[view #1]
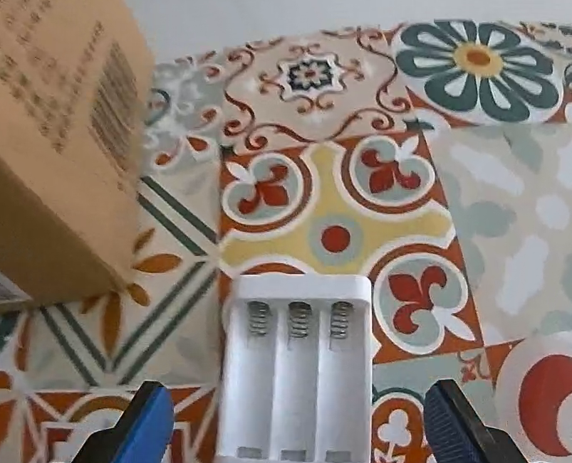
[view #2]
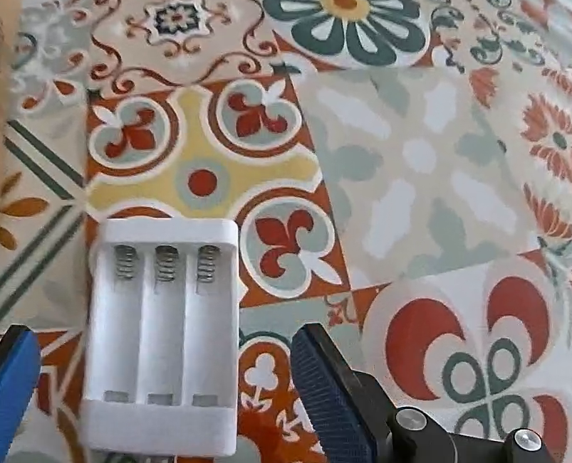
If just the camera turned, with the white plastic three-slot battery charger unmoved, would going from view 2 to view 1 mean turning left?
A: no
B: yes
B
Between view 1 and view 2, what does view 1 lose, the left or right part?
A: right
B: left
A
